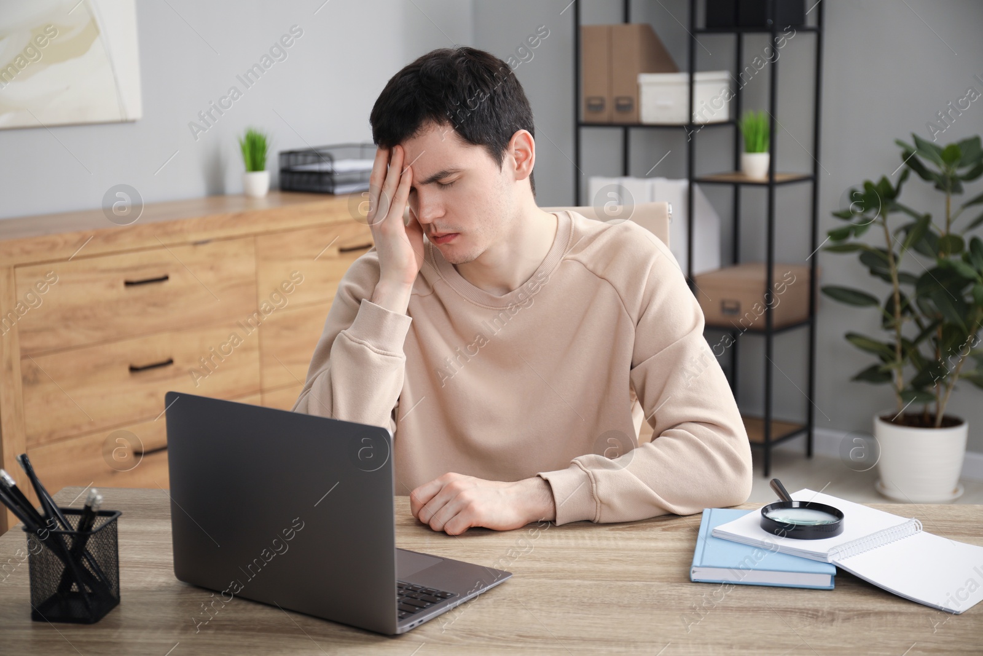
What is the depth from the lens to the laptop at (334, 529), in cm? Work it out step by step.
Edge pixels: (172, 516), (511, 575)
Actual size across the line of sight ≈ 35.5 cm
Size in pixels = √((511 − 172)² + (575 − 516)²) = 344 px
Focal length ≈ 1000 px
Depth = focal length × actual size ÷ size in pixels = 1000 × 35.5 ÷ 344 = 103.2 cm
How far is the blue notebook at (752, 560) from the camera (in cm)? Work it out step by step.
Edge pixels: (692, 559), (835, 567)
Actual size across the line of sight ≈ 15.9 cm
Size in pixels = √((835 − 692)² + (567 − 559)²) = 143 px
Depth = focal length × actual size ÷ size in pixels = 1000 × 15.9 ÷ 143 = 111.2 cm
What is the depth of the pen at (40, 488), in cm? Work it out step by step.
Edge pixels: (19, 456), (66, 530)
Actual size across the line of sight ≈ 9.6 cm
Size in pixels = √((66 − 19)² + (530 − 456)²) = 88 px
Depth = focal length × actual size ÷ size in pixels = 1000 × 9.6 ÷ 88 = 109.1 cm
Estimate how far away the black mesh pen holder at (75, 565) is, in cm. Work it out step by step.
Edge pixels: (98, 511), (98, 621)
Actual size across the line of sight ≈ 11.5 cm
Size in pixels = 621 − 511 = 110 px
Depth = focal length × actual size ÷ size in pixels = 1000 × 11.5 ÷ 110 = 104.5 cm
